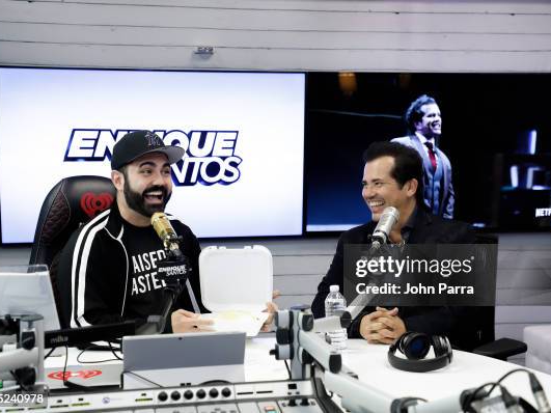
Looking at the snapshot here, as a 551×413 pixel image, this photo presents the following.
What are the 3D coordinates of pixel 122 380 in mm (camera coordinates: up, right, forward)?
(-490, -430, 1786)

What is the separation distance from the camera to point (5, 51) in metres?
4.09

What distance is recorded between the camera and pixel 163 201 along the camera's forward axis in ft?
9.77

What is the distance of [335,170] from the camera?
433 centimetres

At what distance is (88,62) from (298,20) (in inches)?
56.3

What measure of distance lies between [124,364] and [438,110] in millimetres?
3183

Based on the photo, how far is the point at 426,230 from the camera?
2978mm

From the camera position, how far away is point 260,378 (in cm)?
215

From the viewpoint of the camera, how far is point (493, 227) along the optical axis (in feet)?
14.5

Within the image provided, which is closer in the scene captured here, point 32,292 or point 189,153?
point 32,292

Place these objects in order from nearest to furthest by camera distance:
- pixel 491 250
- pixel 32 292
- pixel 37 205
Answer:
pixel 32 292 < pixel 491 250 < pixel 37 205

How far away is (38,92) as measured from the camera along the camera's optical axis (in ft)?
13.2

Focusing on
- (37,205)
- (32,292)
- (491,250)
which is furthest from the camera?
(37,205)

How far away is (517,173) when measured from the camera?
441cm

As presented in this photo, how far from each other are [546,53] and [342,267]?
2.60 m

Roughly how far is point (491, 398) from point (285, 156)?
129 inches

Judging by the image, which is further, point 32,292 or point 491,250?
point 491,250

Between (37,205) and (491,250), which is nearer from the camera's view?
(491,250)

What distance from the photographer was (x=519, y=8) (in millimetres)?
4486

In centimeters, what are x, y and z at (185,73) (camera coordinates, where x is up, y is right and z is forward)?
(87, -59, 414)

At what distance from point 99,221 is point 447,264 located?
1644mm

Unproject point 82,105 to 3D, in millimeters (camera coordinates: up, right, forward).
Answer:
(648, -1235, 4061)

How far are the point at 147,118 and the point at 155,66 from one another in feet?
1.19
